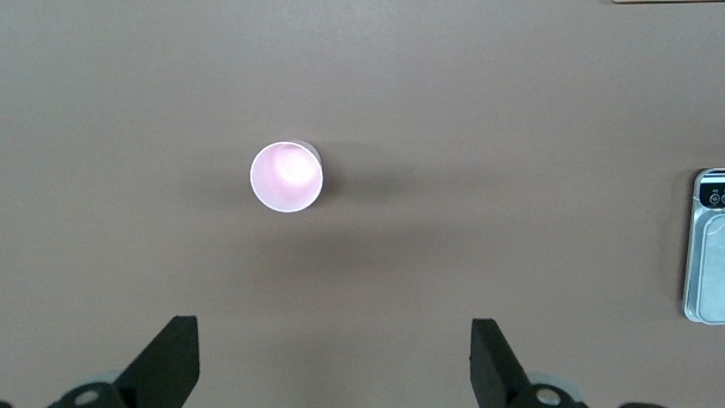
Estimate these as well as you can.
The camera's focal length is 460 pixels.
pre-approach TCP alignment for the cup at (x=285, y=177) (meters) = 0.09 left / 0.00 up
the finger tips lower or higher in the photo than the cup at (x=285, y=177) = lower
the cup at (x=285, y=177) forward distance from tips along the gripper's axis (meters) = 0.39
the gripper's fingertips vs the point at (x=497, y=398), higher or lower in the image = higher
